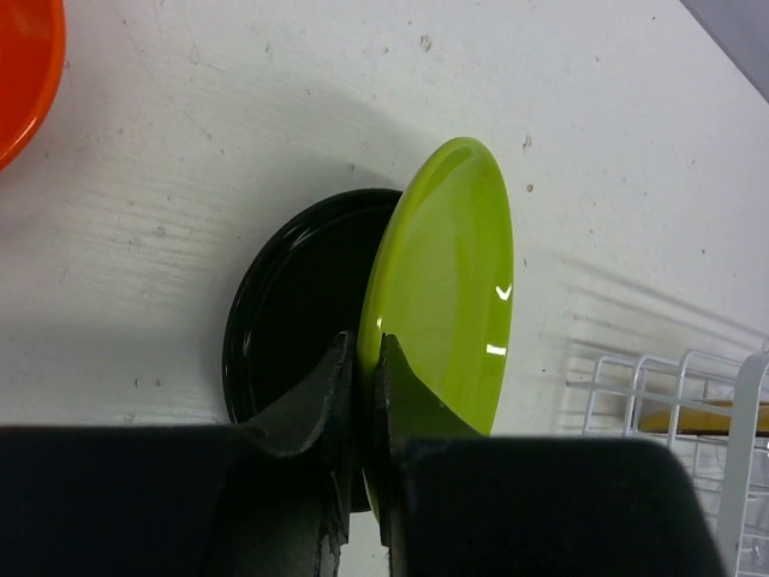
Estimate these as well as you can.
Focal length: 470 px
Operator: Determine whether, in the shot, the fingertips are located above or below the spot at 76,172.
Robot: below
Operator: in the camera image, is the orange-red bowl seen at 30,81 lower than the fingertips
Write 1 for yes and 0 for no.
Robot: 0
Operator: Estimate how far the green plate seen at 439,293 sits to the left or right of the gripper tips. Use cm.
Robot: right: 2.8 cm
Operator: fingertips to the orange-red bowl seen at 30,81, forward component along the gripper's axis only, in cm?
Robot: 3.8 cm
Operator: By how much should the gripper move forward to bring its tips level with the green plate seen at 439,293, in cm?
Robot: 4.8 cm
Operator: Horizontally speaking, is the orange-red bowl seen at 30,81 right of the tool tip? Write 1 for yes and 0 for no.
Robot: 0
